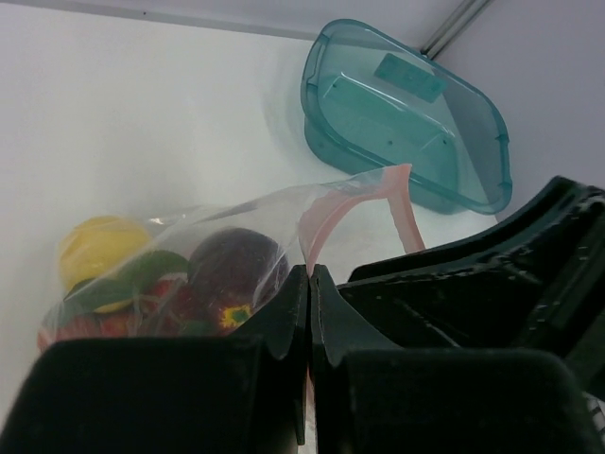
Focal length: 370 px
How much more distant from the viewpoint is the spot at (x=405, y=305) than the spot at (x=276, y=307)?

7.2 centimetres.

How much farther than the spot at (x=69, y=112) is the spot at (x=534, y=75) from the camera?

19.8 centimetres.

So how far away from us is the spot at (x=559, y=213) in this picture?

13.7 centimetres.

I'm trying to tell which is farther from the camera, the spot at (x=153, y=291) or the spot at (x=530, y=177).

The spot at (x=530, y=177).

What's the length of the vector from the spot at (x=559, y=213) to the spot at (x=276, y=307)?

11.3 centimetres.

